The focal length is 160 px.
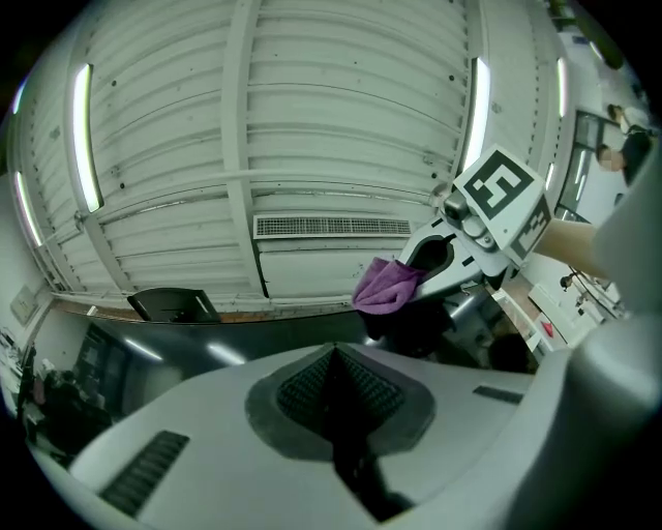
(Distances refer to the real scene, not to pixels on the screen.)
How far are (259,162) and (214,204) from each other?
1.647ft

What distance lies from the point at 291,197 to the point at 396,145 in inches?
38.44

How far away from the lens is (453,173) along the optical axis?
1.189 meters

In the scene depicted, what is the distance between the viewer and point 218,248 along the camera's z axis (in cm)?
128.4

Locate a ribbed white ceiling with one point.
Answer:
[331, 104]

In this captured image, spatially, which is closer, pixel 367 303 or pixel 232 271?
pixel 367 303

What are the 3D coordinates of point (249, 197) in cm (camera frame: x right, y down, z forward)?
(-60.5, -51.7, 104.8)

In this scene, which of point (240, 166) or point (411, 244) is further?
point (240, 166)

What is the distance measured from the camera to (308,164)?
3.436 ft

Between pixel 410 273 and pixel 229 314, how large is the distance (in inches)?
63.03

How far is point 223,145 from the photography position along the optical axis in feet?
2.249

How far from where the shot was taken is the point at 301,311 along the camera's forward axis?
141.3 centimetres

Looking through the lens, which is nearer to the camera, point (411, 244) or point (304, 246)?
point (411, 244)

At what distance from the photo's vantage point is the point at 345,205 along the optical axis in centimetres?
129.2

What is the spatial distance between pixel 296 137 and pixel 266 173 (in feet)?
1.275

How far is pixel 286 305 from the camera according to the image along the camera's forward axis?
4.471 ft

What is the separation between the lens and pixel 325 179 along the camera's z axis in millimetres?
1137

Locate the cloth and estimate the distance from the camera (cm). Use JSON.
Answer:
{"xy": [386, 286], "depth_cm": 17.3}

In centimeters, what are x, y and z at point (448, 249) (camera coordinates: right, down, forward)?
(13.4, -1.8, 15.1)
